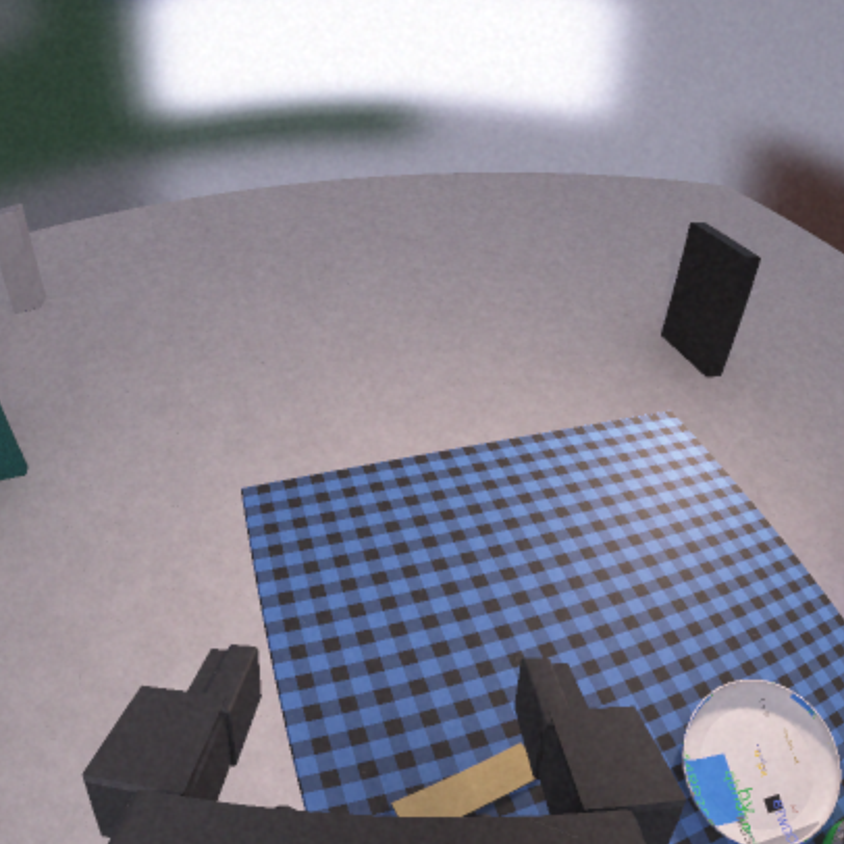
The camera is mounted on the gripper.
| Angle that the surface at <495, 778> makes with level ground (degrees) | 0 |
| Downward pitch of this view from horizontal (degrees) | 38 |
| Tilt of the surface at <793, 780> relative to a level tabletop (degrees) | 0 |
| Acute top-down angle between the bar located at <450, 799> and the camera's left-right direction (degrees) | 27 |
